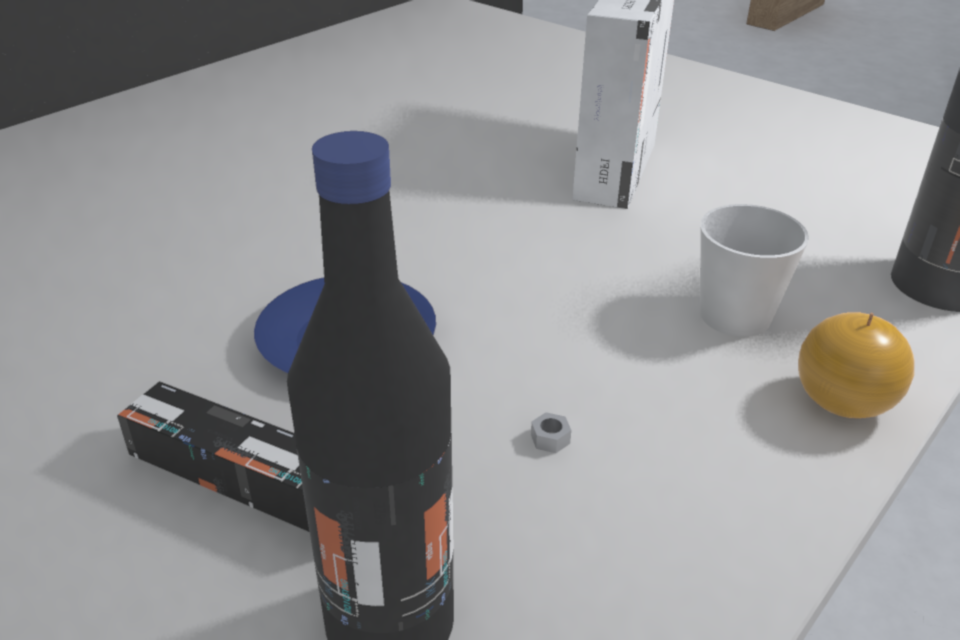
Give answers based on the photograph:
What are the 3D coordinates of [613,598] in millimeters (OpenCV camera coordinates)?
(81, 168, 537)

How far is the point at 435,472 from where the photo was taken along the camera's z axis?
42.2 centimetres

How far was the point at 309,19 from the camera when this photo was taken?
1357 millimetres

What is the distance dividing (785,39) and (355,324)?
3.44 metres

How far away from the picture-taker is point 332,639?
49.7 cm

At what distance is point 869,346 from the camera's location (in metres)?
0.63

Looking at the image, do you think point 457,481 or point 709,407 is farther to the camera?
point 709,407

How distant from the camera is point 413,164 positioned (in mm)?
1006

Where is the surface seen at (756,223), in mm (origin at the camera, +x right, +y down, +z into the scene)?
(236, -82, 760)

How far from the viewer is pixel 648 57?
2.777ft

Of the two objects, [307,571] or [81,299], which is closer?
[307,571]

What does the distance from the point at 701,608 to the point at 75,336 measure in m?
0.54

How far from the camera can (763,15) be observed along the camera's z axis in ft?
11.40

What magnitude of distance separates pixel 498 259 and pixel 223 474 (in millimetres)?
357

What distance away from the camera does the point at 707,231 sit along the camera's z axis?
748mm

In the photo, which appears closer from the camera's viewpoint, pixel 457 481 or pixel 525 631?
pixel 525 631

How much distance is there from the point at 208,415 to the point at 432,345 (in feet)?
0.88
